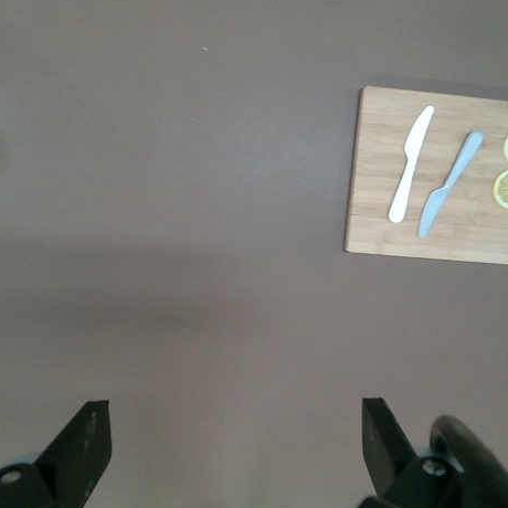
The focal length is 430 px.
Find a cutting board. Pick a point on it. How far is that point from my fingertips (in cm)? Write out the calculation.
Where the fingertips would meet: pixel (236, 405), depth: about 16.4 cm
Cutting board: pixel (474, 229), depth: about 64.4 cm
Forward = object depth - fingertip depth = 64.4 - 16.4 = 48.0 cm
Right of the fingertips: about 32.9 cm
Down from the fingertips: about -9.2 cm
Total distance = sqrt(forward^2 + right^2 + down^2) = sqrt(48.0^2 + 32.9^2 + (-9.2)^2) = 58.9 cm
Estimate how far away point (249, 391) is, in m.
0.66
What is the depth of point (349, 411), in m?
0.68
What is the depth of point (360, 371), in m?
0.67
